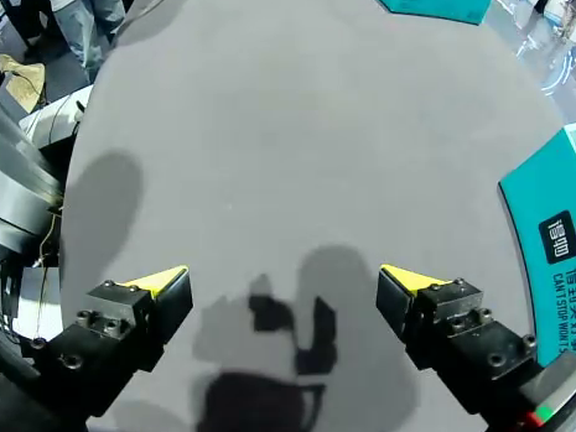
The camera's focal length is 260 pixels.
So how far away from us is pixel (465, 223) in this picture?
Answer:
26.6 centimeters
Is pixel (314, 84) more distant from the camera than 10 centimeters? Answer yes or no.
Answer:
Yes
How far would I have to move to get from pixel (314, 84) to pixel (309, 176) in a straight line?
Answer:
14.3 centimeters
